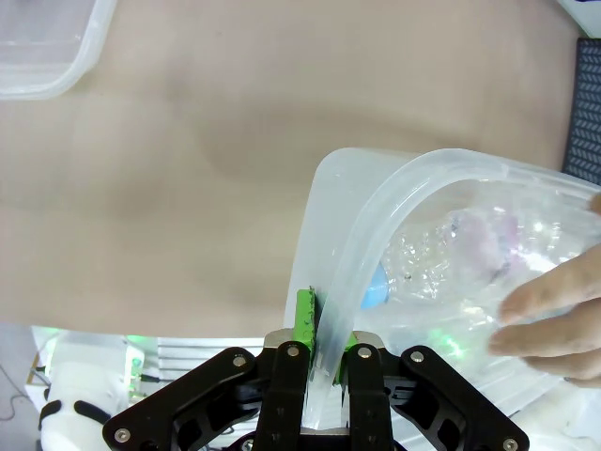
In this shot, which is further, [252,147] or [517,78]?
[517,78]

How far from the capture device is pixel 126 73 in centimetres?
26.0

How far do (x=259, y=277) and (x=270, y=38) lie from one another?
256 millimetres

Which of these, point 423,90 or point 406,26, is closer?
point 406,26

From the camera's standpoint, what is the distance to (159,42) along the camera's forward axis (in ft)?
0.845

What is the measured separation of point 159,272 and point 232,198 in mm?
114

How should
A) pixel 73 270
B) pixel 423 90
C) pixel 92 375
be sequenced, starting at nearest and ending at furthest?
pixel 73 270 < pixel 423 90 < pixel 92 375

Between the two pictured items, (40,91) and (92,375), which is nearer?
(40,91)

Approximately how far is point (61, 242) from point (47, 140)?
0.356ft

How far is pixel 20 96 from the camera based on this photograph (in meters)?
0.154

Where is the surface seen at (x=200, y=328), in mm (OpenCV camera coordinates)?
(-121, 118, 389)

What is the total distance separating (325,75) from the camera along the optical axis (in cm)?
31.7

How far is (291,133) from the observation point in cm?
33.1

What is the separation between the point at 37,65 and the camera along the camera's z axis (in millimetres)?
223

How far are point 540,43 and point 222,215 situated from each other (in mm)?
528

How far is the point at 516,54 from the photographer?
0.369m

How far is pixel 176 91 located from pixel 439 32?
300 mm

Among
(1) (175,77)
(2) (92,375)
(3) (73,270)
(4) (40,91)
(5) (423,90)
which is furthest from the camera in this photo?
(2) (92,375)

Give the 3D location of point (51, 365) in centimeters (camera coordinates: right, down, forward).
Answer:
(-39.8, 21.5, 40.9)

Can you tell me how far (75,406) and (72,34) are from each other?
0.437 m

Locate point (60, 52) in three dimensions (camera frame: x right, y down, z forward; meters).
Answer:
(-0.222, -0.164, 0.227)

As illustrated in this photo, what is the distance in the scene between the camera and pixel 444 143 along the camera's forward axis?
1.282ft

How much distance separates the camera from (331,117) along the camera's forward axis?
33.7 cm
